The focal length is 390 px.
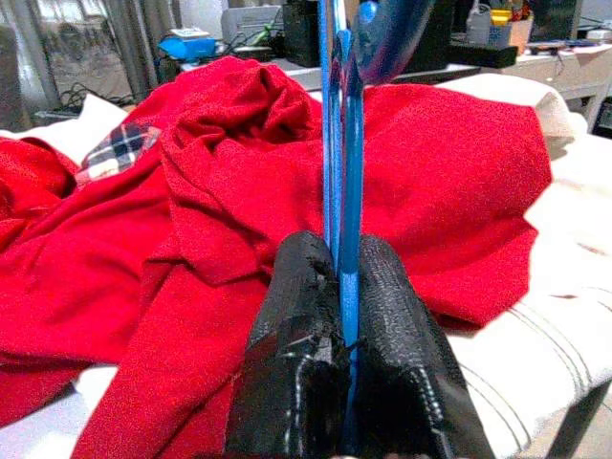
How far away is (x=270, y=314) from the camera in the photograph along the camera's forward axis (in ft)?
0.21

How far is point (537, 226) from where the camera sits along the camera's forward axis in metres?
0.29

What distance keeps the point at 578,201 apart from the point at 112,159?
0.37 m

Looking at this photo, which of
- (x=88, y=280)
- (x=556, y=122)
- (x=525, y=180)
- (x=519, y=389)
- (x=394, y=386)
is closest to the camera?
(x=394, y=386)

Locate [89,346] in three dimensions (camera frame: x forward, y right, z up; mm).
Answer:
(182, -99, -56)

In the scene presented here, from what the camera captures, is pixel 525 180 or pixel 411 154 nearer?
pixel 411 154

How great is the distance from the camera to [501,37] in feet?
3.53

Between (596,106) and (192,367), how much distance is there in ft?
5.40

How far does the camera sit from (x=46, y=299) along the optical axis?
0.19 m

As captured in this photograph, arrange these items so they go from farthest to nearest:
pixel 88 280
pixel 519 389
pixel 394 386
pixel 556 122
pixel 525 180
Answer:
pixel 556 122 > pixel 525 180 > pixel 88 280 > pixel 519 389 > pixel 394 386

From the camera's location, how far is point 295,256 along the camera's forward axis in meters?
0.08

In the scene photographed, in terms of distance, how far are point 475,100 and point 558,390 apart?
0.18m

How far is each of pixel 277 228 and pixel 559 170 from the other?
30.4 cm

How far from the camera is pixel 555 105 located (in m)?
0.35

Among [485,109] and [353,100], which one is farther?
[485,109]

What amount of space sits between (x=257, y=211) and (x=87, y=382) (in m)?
0.11

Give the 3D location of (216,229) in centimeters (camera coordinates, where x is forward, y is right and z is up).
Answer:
(19.3, -4.3, -0.2)

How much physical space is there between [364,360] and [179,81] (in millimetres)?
328

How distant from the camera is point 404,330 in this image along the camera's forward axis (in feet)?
0.21

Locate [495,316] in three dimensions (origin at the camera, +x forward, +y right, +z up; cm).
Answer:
(18.2, 8.9, -4.3)

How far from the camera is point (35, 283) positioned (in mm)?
192

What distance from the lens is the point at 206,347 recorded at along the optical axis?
0.17 meters

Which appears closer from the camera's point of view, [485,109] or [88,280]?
[88,280]
